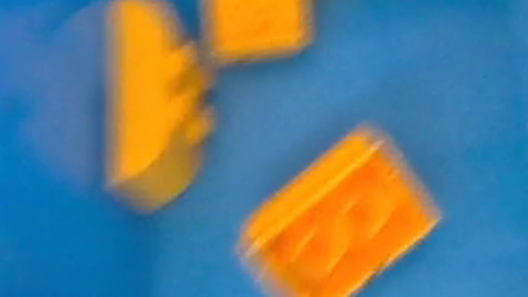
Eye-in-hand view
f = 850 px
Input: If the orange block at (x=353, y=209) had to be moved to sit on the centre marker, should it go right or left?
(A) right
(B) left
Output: (B) left
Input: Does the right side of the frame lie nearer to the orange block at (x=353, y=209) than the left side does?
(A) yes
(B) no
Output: (A) yes
